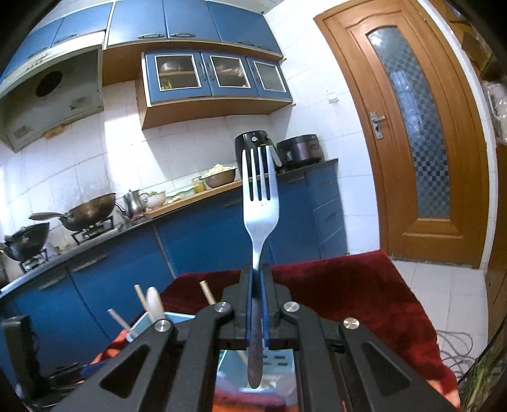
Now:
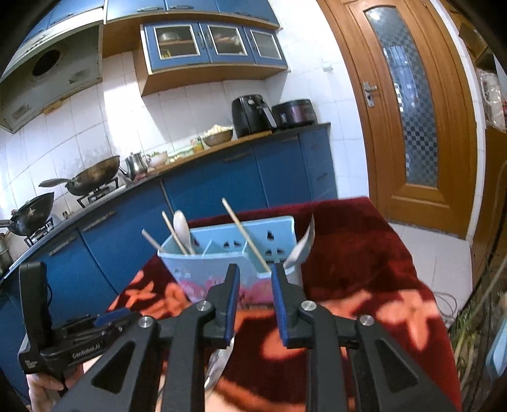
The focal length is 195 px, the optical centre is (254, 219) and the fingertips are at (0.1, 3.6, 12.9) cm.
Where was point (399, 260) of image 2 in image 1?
[422, 342]
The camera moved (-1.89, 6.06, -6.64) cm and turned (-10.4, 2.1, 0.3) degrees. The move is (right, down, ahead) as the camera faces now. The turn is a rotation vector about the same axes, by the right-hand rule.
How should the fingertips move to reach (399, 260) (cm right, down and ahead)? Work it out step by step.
In image 1: (422, 342)
Lens distortion: too large to triangulate
Depth by eye ~ 23.4 cm
Right of the camera ~ 22.3 cm
Down from the camera ~ 6.3 cm
Offset = (right, down, depth) - fingertips = (22.3, 6.3, 23.4) - (0.1, 3.6, 12.9) = (22.2, 2.7, 10.5) cm
Is that point where the fingertips would close? no
